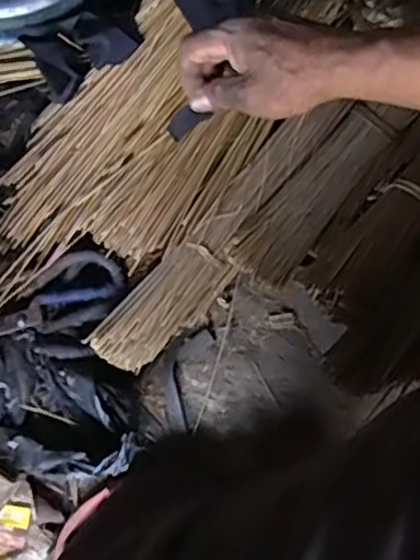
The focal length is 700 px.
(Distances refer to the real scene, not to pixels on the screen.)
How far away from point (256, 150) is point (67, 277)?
9.56 inches

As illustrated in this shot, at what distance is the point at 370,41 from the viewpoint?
0.442 m

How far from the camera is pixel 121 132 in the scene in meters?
0.690

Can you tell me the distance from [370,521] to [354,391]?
1.031 feet

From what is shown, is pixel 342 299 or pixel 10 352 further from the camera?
pixel 10 352

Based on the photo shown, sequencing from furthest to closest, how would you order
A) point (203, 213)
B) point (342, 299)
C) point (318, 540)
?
point (203, 213) → point (342, 299) → point (318, 540)

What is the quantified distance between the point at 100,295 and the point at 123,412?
127 mm

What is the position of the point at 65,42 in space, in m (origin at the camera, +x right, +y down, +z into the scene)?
(-0.147, -0.241, 0.684)

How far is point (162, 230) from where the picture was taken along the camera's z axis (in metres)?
0.695

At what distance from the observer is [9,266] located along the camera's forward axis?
76.7cm

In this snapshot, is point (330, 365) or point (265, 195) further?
point (265, 195)

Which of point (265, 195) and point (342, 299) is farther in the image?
point (265, 195)

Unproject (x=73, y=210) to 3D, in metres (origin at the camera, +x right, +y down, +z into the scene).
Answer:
(-0.140, -0.072, 0.712)

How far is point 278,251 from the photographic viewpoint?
0.646 metres

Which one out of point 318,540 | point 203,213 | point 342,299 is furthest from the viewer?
point 203,213

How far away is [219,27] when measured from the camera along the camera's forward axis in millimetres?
482

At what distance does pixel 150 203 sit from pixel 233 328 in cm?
16.0

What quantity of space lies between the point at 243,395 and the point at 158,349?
0.102m

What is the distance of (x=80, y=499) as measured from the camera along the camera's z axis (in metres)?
0.720

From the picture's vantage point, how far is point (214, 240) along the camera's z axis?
68.3 centimetres

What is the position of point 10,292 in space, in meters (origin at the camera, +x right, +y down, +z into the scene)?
(-0.214, 0.012, 0.748)

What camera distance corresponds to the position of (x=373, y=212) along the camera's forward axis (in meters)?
0.630

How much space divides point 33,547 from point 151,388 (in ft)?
0.610
